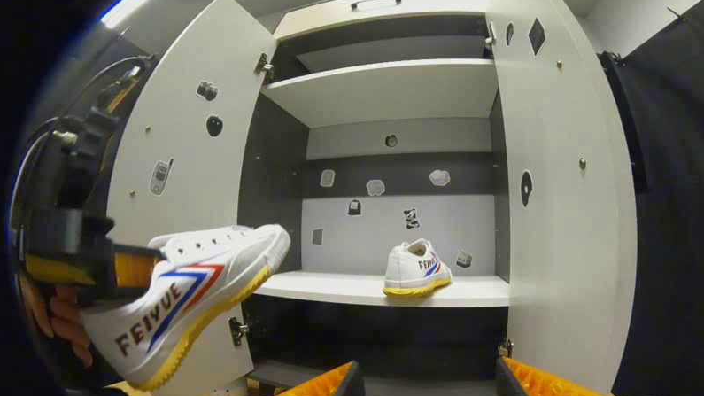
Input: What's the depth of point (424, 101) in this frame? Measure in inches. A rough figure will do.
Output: 25 in.
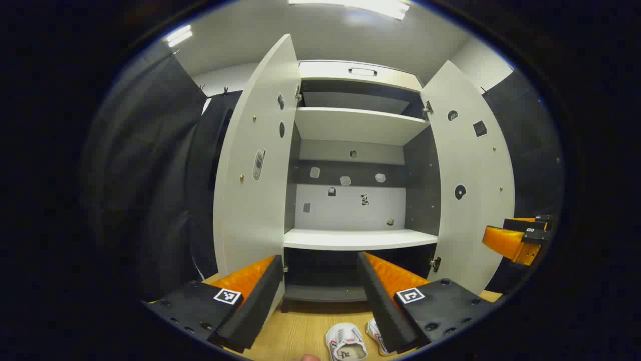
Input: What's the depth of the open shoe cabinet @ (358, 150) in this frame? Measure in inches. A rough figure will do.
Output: 28 in.
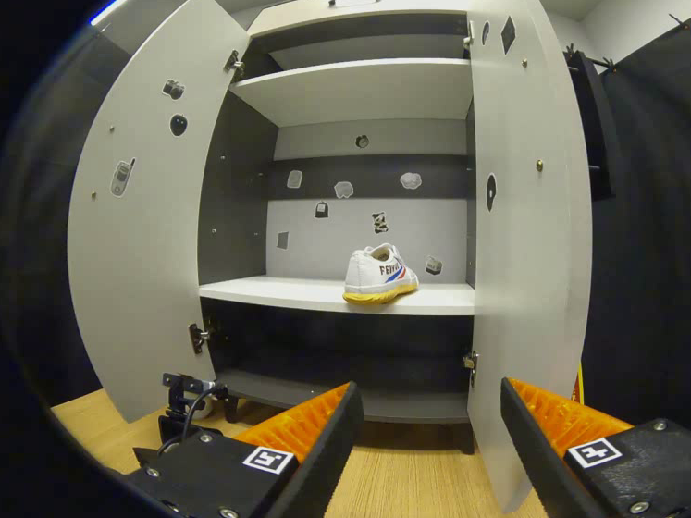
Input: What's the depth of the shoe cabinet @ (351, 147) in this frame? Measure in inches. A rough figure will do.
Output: 28 in.
